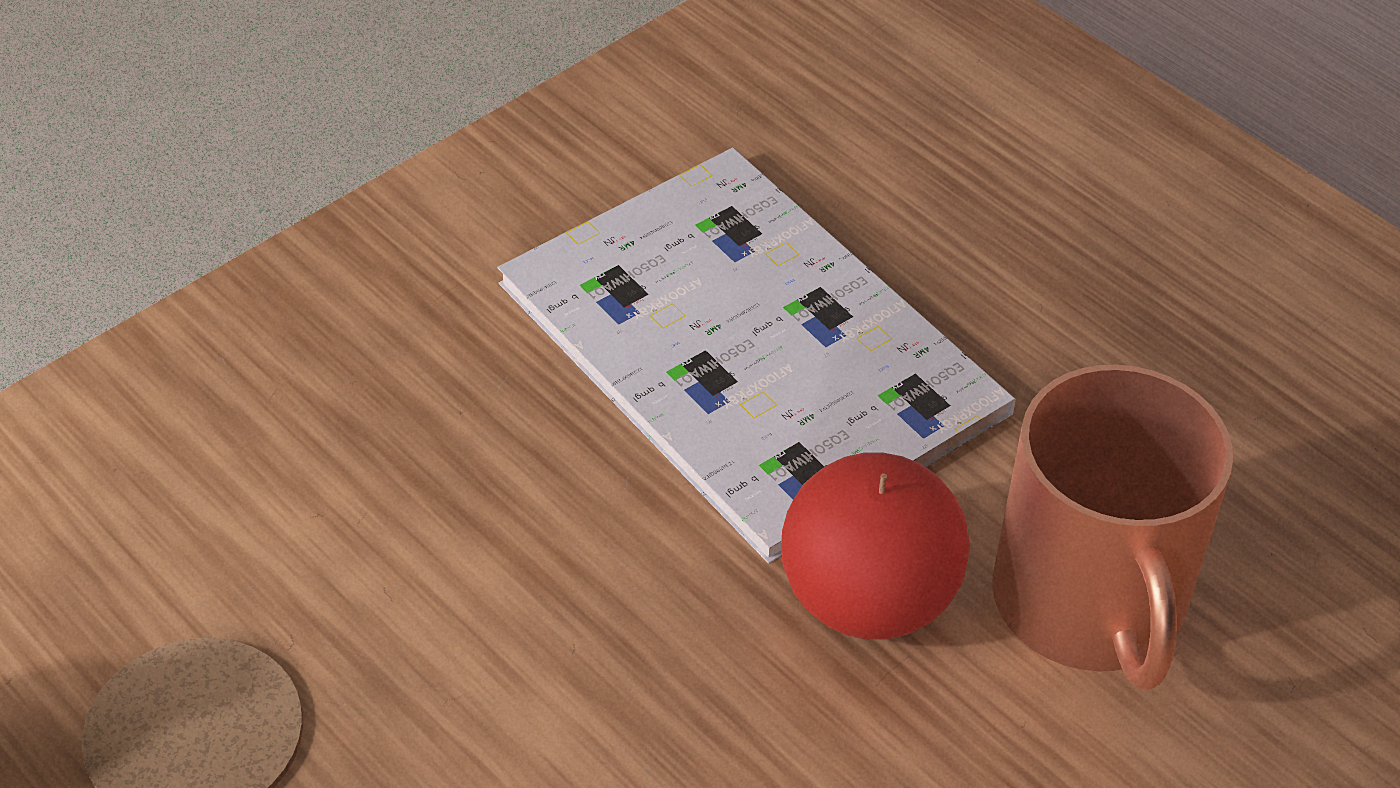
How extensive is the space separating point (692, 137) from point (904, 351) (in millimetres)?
189

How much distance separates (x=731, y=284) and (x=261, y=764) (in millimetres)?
326

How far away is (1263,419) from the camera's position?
100.8cm

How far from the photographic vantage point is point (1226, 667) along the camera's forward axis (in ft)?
3.006

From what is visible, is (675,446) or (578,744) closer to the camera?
(578,744)

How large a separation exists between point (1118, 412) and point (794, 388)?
0.159 meters

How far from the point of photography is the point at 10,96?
8.301 feet

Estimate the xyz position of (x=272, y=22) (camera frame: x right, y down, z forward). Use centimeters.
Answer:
(-51.7, -44.9, 262.6)

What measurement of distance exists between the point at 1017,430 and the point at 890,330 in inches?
3.04

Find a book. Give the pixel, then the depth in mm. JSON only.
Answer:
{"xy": [749, 341], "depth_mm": 1019}

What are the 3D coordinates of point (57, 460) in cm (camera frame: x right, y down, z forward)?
(-29.0, 3.0, 98.1)

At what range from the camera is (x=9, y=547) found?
94.8 centimetres

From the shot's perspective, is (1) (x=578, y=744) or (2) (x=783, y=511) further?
(2) (x=783, y=511)

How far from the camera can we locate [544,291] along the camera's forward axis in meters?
1.039

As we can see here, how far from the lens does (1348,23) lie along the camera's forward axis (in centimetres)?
104.9

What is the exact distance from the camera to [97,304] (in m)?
2.313

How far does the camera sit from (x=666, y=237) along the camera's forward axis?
1.064 metres

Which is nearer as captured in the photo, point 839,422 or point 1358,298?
point 839,422
